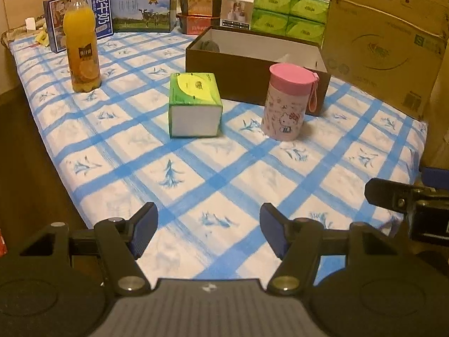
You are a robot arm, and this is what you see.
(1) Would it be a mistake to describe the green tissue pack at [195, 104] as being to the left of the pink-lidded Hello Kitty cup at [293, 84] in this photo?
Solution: no
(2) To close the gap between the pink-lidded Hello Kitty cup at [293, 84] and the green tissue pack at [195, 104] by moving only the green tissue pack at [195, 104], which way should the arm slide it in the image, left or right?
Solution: right
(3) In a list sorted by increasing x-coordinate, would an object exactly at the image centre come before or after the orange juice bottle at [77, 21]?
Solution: after
